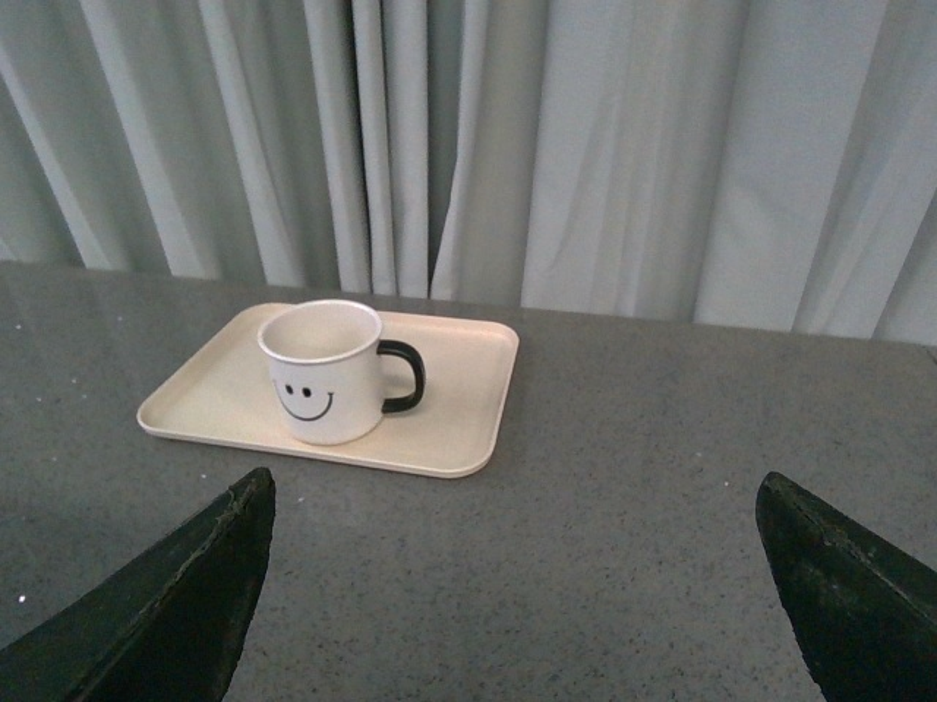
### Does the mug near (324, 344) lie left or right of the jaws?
Left.

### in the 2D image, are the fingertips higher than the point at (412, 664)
Yes.

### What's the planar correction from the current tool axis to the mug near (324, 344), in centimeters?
Left by 13.2 cm, then down by 16.8 cm.

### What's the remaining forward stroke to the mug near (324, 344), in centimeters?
About 35.8 cm.

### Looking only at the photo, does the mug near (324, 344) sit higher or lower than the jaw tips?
Higher.

